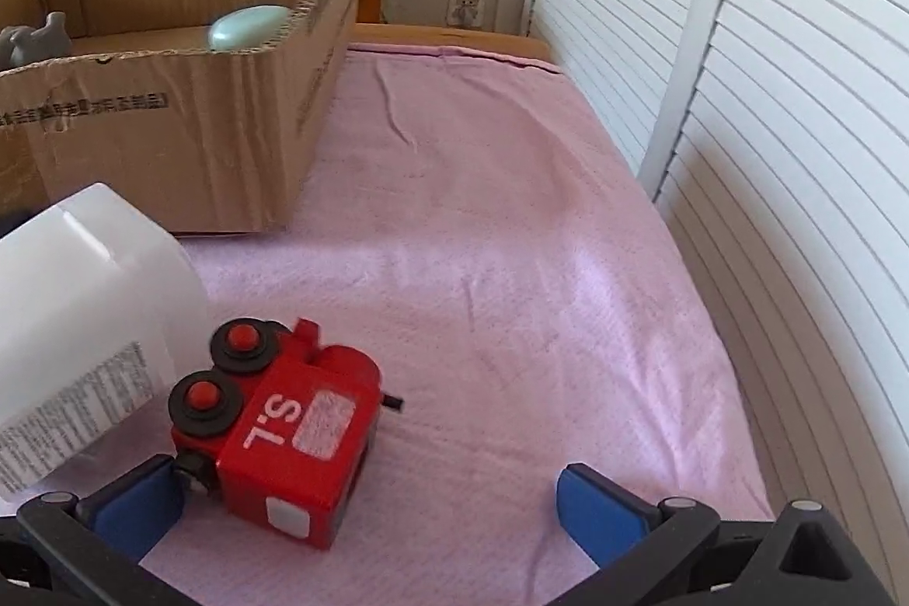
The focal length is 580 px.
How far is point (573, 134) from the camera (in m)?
0.284
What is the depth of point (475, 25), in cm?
119.3
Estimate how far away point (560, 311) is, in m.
0.197
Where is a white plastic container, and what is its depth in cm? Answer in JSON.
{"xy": [74, 318], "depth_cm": 12.4}
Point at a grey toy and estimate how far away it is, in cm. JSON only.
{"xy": [19, 45], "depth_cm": 25.2}
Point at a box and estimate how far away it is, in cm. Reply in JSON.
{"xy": [204, 140], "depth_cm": 18.1}
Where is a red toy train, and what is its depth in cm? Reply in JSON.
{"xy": [273, 427], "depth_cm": 13.1}
